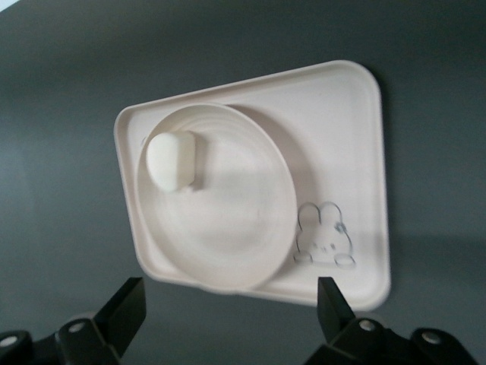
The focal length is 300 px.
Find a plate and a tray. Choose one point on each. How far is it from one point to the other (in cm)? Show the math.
Plate: pixel (225, 228), depth ≈ 32.4 cm
Tray: pixel (320, 110), depth ≈ 26.0 cm
Gap across the image ≈ 14.4 cm
Depth gap = 32.4 − 26.0 = 6.4 cm
Straight-line distance = √(gap across the image² + depth gap²) = √(14.4² + 6.4²) = 15.8 cm
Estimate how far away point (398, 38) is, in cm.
22.5
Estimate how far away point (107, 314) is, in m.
0.116
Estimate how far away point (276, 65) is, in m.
0.271
